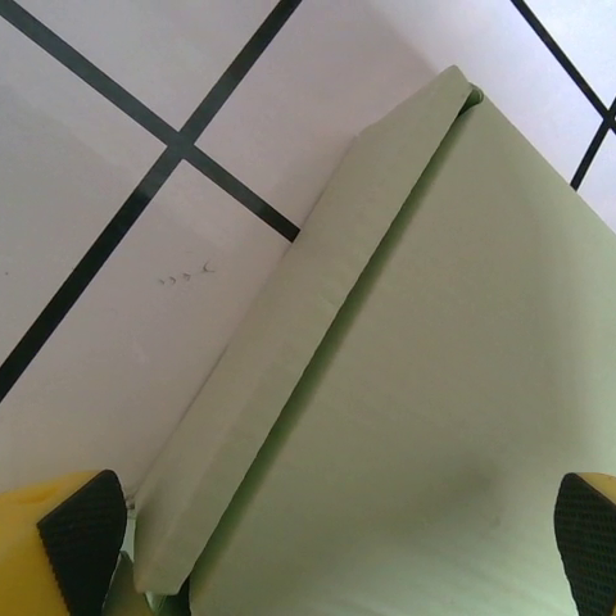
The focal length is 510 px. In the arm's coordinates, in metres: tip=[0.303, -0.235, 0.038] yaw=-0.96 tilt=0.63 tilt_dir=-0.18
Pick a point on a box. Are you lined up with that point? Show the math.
Box: at (463, 358)
Where the gripper would land if lowered straight down: (340, 495)
Error right in the image ~ 0.020 m
Error up in the image ~ 0.025 m
Image right, in the arm's axes = (cos(yaw), sin(yaw)) = (cos(-0.96), sin(-0.96)) = (0.574, -0.819)
Image up, in the arm's axes = (-sin(yaw), cos(yaw)) = (0.819, 0.574)
Move = error right * image right + error up * image up = 0.020 * (0.574, -0.819) + 0.025 * (0.819, 0.574) = (0.032, -0.002) m
Target = tip + move = (0.303, -0.235) + (0.032, -0.002) = (0.335, -0.237) m
Length of the move = sqrt(0.032**2 + (-0.002)**2) = 0.032 m
Lined up (within 0.02 m)? 0.032 >= 0.02, so no
